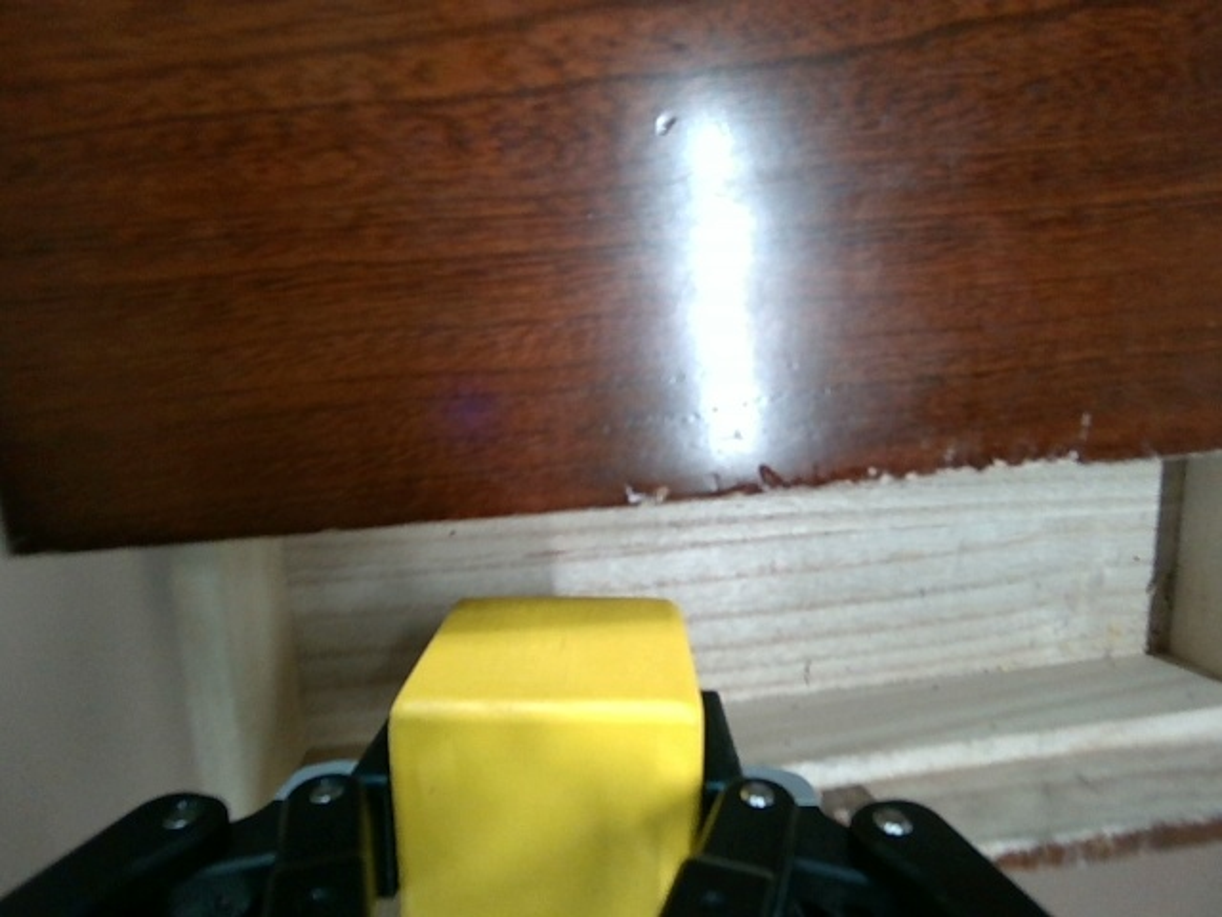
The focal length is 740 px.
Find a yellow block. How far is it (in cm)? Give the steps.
Location: (548, 717)
Edges: (392, 757), (701, 757)
Apparent size = 701 - 392 = 309 px
True size ≈ 5.0 cm
Depth = focal length × true size / apparent size = 740 × 5.0 / 309 = 12.0 cm
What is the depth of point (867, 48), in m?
0.139
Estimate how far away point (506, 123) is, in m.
0.132
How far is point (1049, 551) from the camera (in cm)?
26.1
